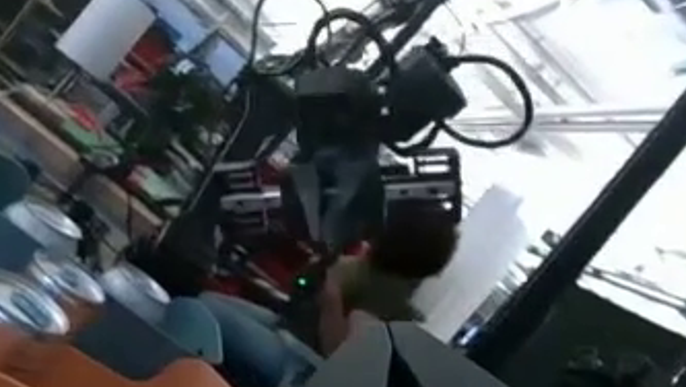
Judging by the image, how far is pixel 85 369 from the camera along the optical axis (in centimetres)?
47.7

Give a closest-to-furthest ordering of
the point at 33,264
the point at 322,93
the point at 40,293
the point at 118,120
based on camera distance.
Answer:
the point at 40,293 → the point at 33,264 → the point at 322,93 → the point at 118,120

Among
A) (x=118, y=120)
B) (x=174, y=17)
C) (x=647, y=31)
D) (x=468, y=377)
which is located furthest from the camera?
(x=174, y=17)

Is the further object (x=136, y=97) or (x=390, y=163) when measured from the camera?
(x=136, y=97)

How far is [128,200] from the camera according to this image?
1.744 m

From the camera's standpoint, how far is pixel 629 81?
163.65 inches

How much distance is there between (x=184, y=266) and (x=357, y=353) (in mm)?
633

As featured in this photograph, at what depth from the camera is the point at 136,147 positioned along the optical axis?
1.952m

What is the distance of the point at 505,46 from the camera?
15.556 ft

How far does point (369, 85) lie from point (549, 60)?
4.399m

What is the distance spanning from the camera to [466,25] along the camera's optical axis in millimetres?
4730

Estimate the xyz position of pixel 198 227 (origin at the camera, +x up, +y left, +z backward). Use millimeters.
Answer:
(-37, 153, -708)

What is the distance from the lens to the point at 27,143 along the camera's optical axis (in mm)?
1638

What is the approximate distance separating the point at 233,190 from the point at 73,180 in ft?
4.328

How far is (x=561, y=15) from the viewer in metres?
4.120

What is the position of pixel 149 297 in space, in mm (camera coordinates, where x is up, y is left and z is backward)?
(-89, 166, -564)

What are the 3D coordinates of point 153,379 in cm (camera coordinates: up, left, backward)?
(-14.5, 14.8, -50.9)

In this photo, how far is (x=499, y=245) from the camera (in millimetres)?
4455

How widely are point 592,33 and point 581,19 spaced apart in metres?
0.108

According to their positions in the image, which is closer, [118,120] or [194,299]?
[194,299]

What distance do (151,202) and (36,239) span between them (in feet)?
4.468

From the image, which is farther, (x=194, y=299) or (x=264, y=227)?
(x=194, y=299)

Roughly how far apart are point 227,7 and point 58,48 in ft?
10.988
